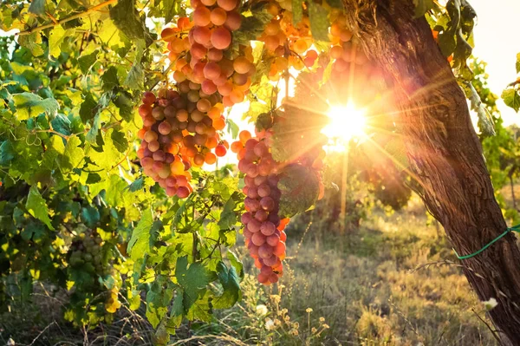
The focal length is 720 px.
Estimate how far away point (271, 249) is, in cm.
101.3
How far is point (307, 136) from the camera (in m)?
0.97
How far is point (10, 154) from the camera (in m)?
1.29
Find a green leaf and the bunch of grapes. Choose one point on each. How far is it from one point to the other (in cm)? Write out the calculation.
Green leaf: at (191, 280), depth ≈ 104.9 cm
Bunch of grapes: at (261, 205), depth ≈ 100.2 cm
Gap in the image plane ≈ 15.0 cm
Depth gap = 104.9 − 100.2 = 4.7 cm
Straight-line distance = √(gap in the image plane² + depth gap²) = √(15.0² + 4.7²) = 15.7 cm
